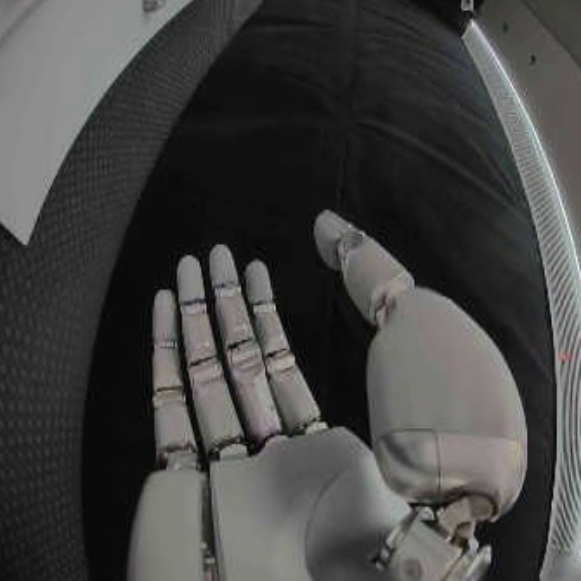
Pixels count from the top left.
[request] Is it the surface at (x=533, y=309) or the surface at (x=259, y=219) that's closer to the camera?
[reply] the surface at (x=259, y=219)
[request] How distant is the surface at (x=323, y=52) from the surface at (x=533, y=309), in cm? Write numbers in words.
[reply] one hundred forty-three centimetres
[request] Is it the case that the surface at (x=186, y=73) is closer to the camera than the surface at (x=226, y=214)? (yes/no)
[reply] yes
[request] Would you say the surface at (x=323, y=52) sits under 36 centimetres away from the camera? (yes/no)
[reply] no
[request] What distance is the surface at (x=241, y=196) from the camera at, in cm? Write numbers in words.
[reply] sixty-four centimetres
[request] the camera and the surface at (x=292, y=198) more than 100 centimetres apart? (yes/no)
[reply] no
[request] How far from the surface at (x=241, y=196) is the surface at (x=259, y=219), in cm? Write numbers in words.
[reply] eight centimetres
